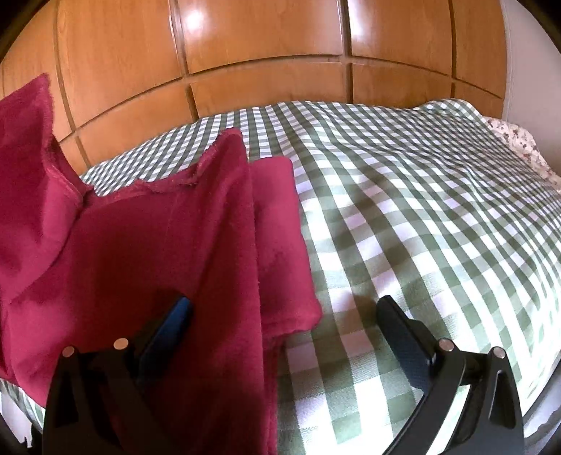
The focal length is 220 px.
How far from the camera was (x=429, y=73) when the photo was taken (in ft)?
1.516

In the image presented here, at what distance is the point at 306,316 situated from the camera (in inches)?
3.75

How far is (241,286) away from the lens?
0.326 feet

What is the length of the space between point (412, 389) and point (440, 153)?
0.348 meters

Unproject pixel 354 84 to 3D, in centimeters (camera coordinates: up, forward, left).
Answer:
(38.1, 49.1, -19.3)

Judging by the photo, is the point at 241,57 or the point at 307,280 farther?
the point at 241,57

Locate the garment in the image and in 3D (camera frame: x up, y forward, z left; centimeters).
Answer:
[157,247], at (-1.3, 13.9, 8.5)

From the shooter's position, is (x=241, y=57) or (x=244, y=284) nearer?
(x=244, y=284)

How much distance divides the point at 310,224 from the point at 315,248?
23 mm

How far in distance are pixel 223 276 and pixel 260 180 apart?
8.3 cm

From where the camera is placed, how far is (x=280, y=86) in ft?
1.569

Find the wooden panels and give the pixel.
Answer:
(265, 31)

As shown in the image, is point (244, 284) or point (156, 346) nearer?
point (156, 346)

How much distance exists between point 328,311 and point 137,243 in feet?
0.454

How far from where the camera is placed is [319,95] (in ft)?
1.657

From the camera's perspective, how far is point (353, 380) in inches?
3.21

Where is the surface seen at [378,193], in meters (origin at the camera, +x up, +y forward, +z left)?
(0.030, 0.182, -0.085)

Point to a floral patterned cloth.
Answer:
(514,139)

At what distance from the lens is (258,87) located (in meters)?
0.472

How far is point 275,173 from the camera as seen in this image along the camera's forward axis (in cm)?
17.4
